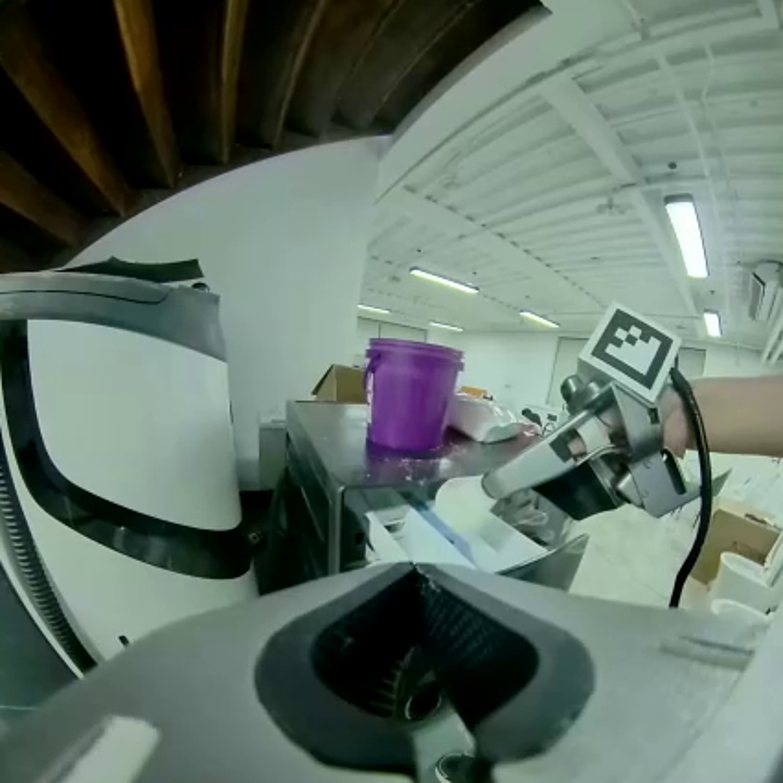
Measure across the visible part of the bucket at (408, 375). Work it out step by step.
Actual size ≈ 14.0 cm
Opposite edges: (366, 392), (451, 401)
Size in the image = √((451 − 366)² + (401 − 392)²) = 85 px
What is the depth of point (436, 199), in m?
2.186
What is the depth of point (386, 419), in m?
0.432
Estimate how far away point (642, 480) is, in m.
0.163
